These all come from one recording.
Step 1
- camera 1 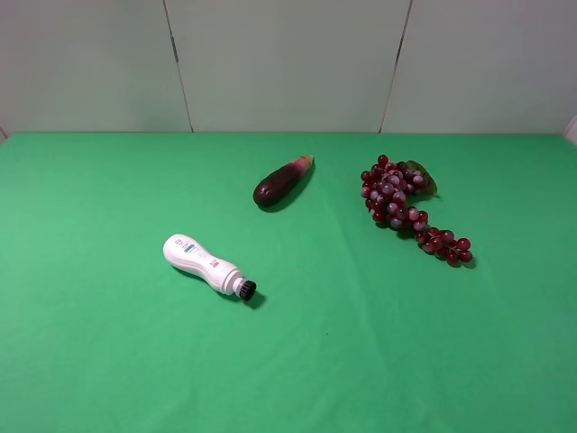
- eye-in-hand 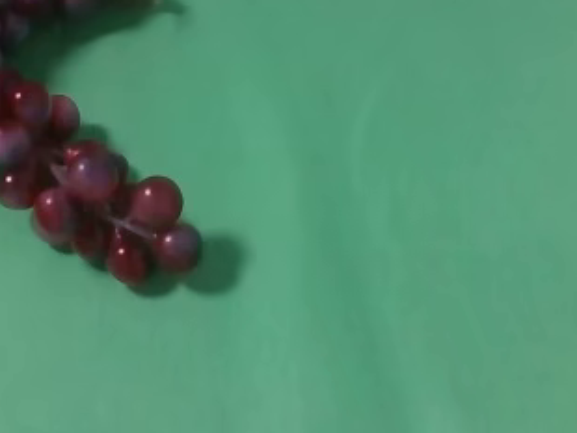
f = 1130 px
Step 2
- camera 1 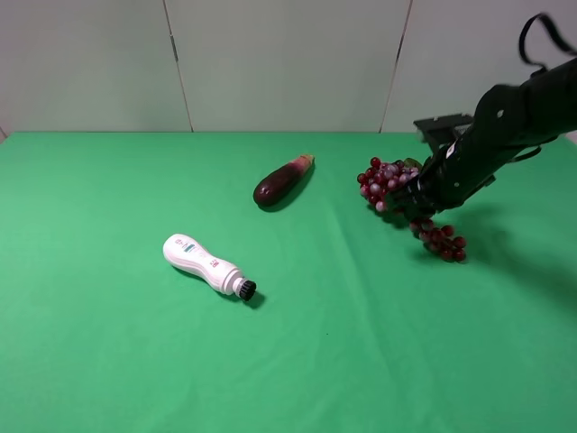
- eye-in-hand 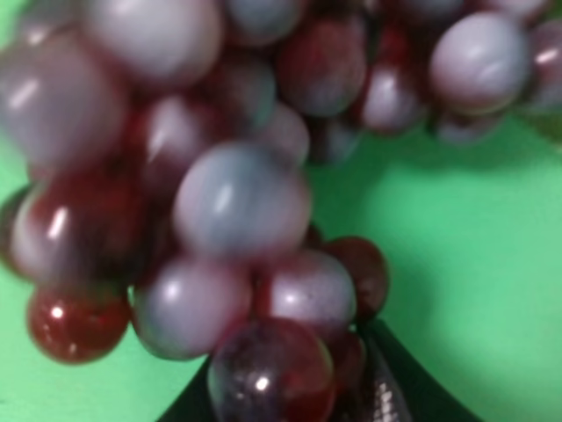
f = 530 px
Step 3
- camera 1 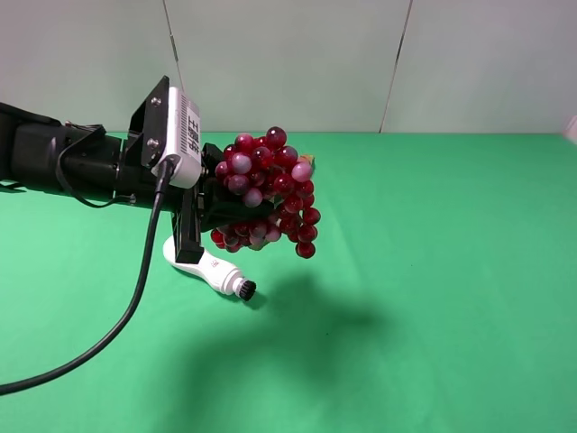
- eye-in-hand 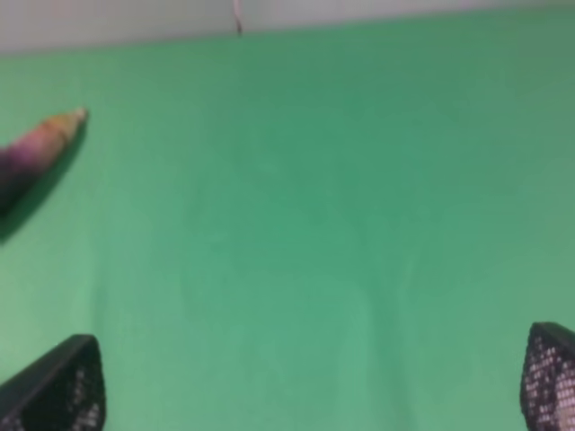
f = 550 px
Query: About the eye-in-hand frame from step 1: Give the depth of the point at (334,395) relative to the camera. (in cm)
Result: Close to 39.6cm.
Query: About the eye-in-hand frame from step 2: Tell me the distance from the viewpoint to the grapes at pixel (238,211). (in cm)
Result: About 9.0cm from the camera.
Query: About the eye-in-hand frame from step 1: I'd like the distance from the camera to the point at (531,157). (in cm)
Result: About 45.7cm from the camera.
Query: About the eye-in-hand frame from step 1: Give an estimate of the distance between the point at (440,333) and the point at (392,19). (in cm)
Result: Approximately 16.0cm.
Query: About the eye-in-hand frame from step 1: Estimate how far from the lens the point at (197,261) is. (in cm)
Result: The camera is 41.7cm from the point at (197,261).
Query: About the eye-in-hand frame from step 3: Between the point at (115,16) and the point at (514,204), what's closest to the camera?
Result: The point at (514,204) is the nearer one.
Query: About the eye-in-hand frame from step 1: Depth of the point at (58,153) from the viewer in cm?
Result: Approximately 43.7cm.
